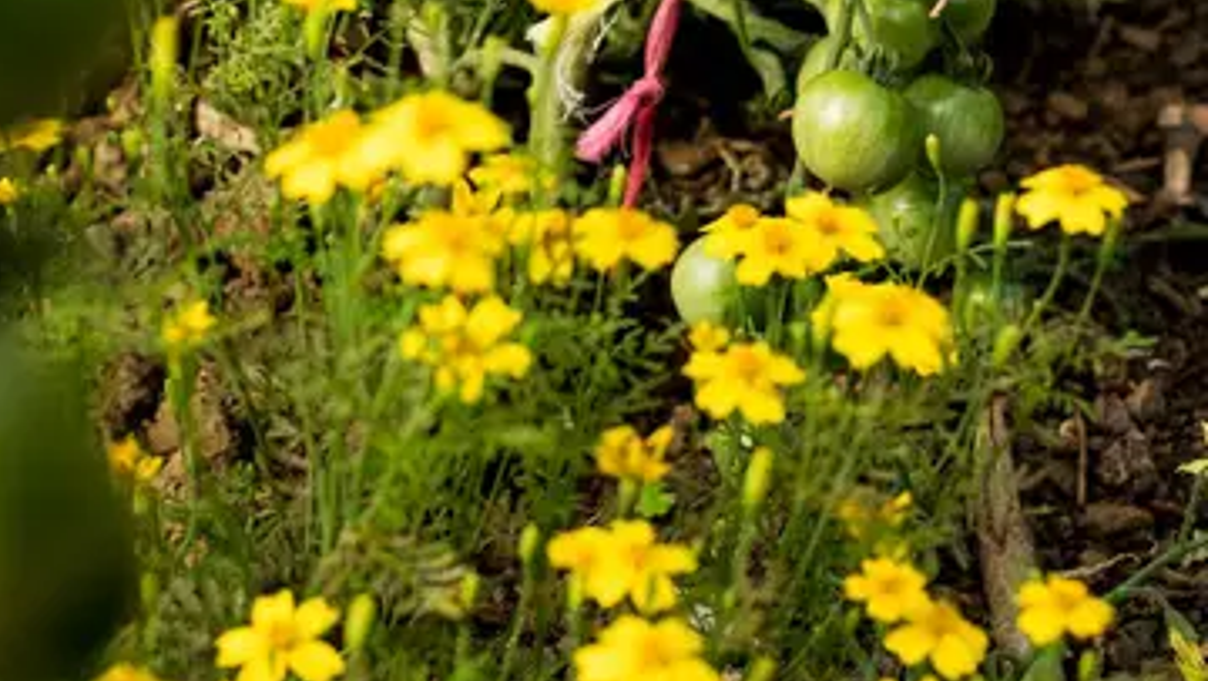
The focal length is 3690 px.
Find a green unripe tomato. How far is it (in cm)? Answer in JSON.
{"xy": [853, 132], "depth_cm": 107.5}
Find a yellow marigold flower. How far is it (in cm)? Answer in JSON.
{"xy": [649, 669], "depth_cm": 83.4}
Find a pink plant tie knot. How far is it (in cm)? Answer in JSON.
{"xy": [642, 88], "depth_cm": 114.0}
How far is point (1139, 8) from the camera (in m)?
1.420
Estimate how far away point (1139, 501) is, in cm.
116.5
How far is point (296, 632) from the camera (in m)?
0.853
